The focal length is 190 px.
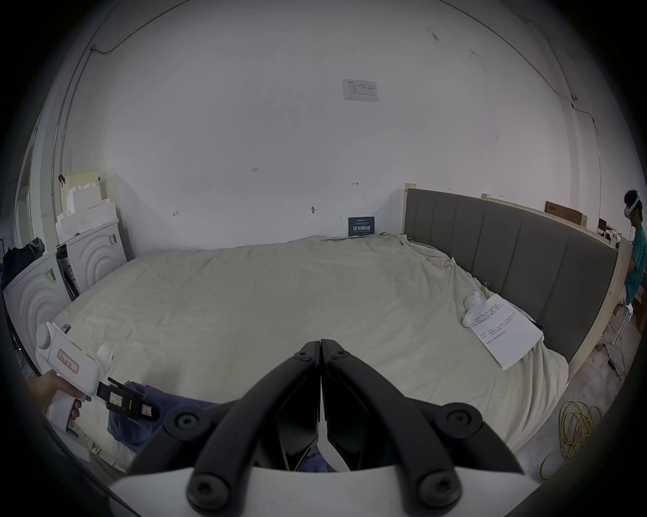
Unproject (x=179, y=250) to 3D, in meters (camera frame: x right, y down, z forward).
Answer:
(-1.080, -0.060, 1.169)

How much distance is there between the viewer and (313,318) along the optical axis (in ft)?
1.619

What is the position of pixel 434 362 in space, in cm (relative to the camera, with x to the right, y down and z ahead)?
(23.9, 22.3, 33.0)

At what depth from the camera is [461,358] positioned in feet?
1.048

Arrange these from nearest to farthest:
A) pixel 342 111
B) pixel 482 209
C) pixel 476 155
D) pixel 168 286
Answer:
pixel 482 209
pixel 168 286
pixel 342 111
pixel 476 155

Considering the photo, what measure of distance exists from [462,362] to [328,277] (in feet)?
1.667

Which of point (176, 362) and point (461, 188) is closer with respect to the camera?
point (176, 362)

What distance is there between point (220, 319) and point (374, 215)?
3.538 feet

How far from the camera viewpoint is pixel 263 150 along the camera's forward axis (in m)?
1.008

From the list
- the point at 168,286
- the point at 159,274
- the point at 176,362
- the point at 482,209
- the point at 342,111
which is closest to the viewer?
the point at 176,362

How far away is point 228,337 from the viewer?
424 mm

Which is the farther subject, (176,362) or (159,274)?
(159,274)

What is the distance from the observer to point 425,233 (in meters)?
0.902

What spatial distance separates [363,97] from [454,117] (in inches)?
29.16

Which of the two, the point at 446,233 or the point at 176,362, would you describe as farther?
the point at 446,233

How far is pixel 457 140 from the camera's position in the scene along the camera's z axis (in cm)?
103.8

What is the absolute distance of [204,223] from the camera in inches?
44.49

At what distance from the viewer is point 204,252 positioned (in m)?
1.058

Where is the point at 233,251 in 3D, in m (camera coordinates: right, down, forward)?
(-0.520, -0.042, 1.026)

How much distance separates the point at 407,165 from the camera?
111.0 centimetres

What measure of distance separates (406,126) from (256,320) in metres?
1.389

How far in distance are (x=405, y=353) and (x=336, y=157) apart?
1.092 m

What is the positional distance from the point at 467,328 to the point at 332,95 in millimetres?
1345
